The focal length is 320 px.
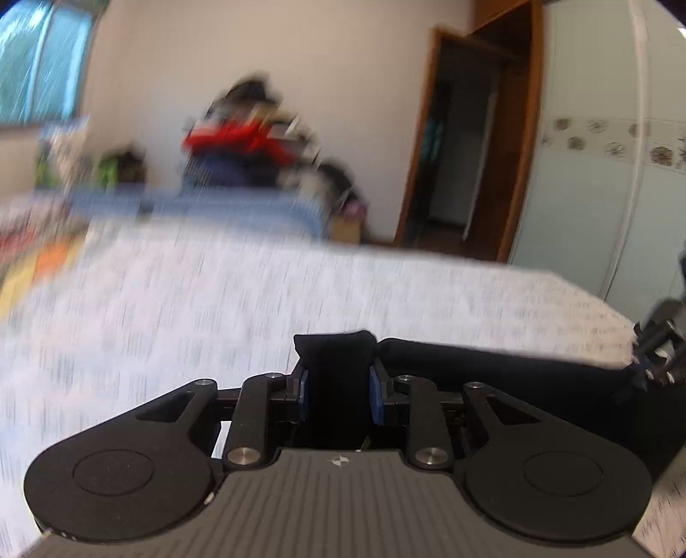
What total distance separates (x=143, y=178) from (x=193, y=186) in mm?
1007

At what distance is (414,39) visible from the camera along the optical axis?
204.1 cm

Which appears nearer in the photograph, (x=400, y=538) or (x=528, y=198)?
(x=400, y=538)

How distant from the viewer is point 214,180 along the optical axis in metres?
1.662

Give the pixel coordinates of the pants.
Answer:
(335, 356)

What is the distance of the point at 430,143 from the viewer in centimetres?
393.0

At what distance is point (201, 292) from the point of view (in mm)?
458

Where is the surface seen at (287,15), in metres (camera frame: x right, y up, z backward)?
(-0.423, 2.224, -1.872)

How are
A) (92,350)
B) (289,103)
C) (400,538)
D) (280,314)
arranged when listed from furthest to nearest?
(289,103) > (280,314) > (92,350) > (400,538)

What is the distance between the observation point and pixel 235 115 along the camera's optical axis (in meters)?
1.836

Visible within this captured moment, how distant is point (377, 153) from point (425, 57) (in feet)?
3.313

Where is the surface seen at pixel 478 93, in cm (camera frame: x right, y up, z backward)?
(175.7, 245.4, -322.0)

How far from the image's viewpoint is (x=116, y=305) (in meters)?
0.375

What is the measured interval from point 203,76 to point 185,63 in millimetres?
231

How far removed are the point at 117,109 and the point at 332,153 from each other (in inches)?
78.69

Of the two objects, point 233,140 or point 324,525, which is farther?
point 233,140

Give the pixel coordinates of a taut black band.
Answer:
[493,365]

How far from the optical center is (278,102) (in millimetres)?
2000

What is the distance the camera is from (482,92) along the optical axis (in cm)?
314.8
